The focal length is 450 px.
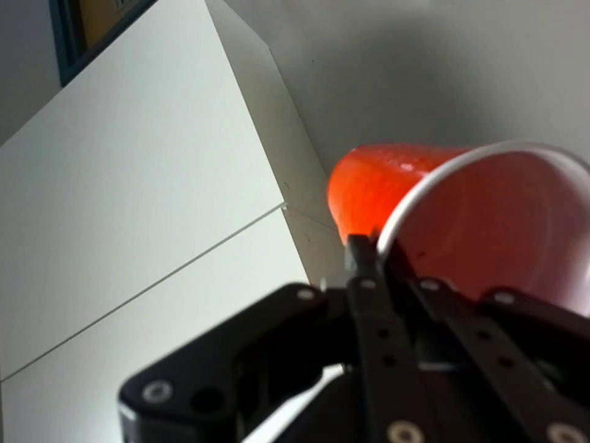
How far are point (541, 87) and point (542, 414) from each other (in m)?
0.892

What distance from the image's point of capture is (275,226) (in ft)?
2.353

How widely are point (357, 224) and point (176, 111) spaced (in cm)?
79.8

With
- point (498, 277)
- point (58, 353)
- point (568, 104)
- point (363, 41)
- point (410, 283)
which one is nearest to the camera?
point (410, 283)

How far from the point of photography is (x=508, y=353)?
0.092 meters

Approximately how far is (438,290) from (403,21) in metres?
1.024

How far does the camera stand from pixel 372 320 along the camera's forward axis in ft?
0.338

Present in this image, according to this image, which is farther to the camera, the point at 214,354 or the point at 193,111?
the point at 193,111

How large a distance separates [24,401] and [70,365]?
145 mm

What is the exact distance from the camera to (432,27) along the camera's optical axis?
973 millimetres

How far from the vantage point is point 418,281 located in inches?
5.14

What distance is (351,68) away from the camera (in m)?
1.066

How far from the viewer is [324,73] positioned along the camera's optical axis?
1109 mm

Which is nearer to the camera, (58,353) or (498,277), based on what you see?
(498,277)

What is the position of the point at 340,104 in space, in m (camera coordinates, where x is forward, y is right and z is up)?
(1.060, 0.106, 0.274)

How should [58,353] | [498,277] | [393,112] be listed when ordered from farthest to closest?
[393,112] → [58,353] → [498,277]

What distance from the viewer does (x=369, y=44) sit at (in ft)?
3.454

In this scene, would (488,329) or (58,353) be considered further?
(58,353)

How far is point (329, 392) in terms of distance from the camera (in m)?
0.089

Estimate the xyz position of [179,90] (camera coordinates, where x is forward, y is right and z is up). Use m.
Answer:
(0.923, -0.239, 0.270)

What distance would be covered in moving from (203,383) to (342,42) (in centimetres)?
112.2

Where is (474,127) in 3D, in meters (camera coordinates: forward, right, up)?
(0.872, 0.342, 0.180)
